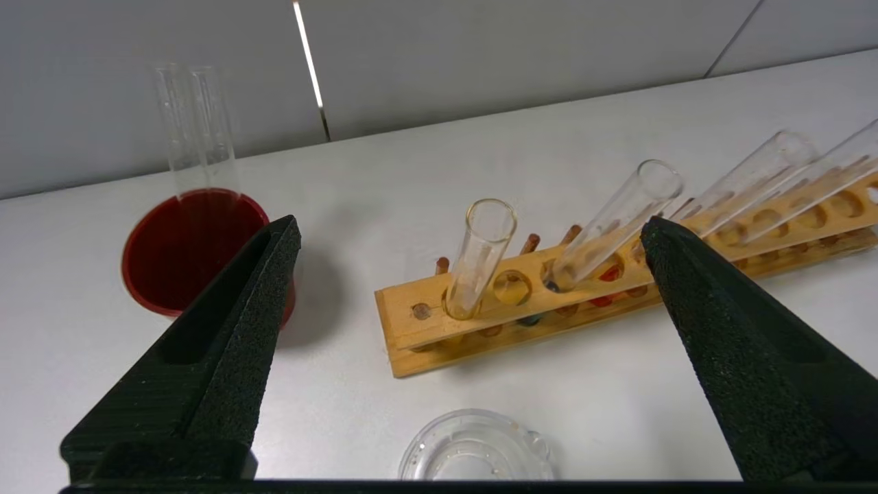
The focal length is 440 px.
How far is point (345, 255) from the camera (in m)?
0.355
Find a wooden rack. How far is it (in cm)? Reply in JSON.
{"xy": [431, 340], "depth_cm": 23.8}
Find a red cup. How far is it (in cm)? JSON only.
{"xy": [193, 232], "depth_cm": 28.1}
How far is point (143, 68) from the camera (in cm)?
30.4
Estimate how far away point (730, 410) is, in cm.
8.5
